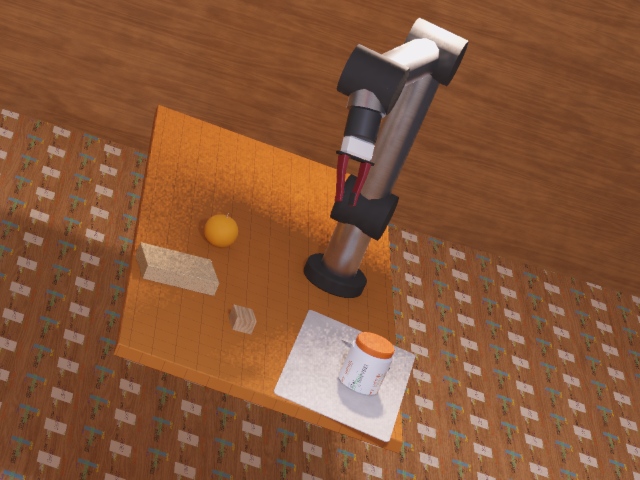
The distance between the camera and the box at x=177, y=269 comes out to 5.17 m.
Measured point to point, the block at x=242, y=319 and the jar at x=366, y=364 are 0.28 m apart.
The depth of the block at x=242, y=319 is 5.09 m.
The jar at x=366, y=364 appears at a camera distance of 5.02 m.
In the depth comparison of the surface at x=51, y=76 and the surface at x=206, y=229, the closer one is the surface at x=206, y=229.
Along the camera's viewing axis, the surface at x=317, y=432 is 6.43 m out.
Of the surface at x=414, y=373 and the surface at x=329, y=263, the one in front from the camera's view is the surface at x=329, y=263.
